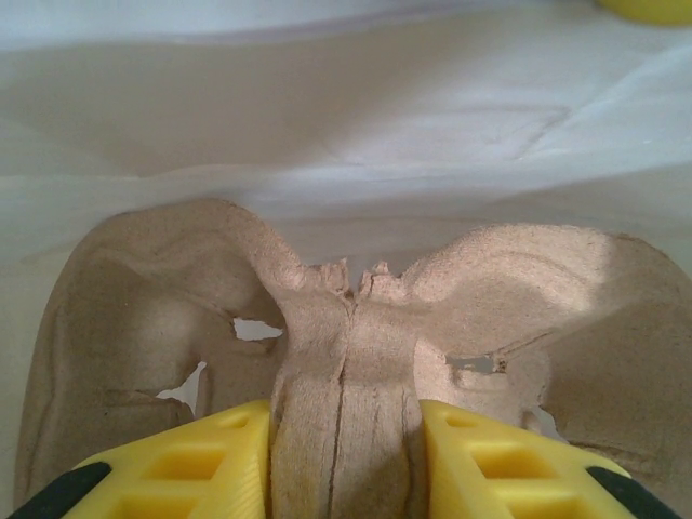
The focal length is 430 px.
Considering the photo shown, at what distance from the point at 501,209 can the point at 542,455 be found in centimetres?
16.1

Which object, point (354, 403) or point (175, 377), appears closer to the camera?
point (354, 403)

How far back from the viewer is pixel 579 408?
119mm

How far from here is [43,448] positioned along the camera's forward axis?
113mm

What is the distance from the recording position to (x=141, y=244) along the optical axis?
99 millimetres

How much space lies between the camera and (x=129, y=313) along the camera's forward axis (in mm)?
117

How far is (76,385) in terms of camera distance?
0.117m

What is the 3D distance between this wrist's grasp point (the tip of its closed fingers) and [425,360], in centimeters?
2.7

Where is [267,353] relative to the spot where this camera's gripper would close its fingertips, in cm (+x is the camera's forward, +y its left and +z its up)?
(1.8, 2.0, 1.1)

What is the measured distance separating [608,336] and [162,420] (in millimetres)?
126

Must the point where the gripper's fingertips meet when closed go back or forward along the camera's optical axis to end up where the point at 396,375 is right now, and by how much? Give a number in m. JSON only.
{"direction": "back", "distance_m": 0.017}

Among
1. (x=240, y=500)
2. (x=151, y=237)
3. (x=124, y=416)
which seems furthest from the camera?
(x=124, y=416)

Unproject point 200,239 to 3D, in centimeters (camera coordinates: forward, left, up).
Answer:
(9.3, 3.1, 0.5)

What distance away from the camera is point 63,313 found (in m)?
0.109

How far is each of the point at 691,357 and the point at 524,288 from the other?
2.06 inches

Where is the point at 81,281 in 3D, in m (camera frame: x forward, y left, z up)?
(0.107, 0.066, -0.005)

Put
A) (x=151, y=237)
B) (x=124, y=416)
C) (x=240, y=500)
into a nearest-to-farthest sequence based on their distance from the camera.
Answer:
(x=240, y=500) → (x=151, y=237) → (x=124, y=416)

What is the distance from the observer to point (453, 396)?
113 mm

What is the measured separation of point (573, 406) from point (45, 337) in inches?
5.70

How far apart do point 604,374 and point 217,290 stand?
0.107 m

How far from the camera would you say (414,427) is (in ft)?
0.251

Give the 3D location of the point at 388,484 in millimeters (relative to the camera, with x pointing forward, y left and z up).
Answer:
(71, -8, -38)

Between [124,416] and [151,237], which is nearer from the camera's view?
[151,237]

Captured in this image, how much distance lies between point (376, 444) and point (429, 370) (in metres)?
0.041

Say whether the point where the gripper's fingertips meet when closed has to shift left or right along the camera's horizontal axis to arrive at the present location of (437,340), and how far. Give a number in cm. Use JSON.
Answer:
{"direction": "right", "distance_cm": 2.4}

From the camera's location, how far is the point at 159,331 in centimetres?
12.1

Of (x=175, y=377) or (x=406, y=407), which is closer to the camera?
(x=406, y=407)
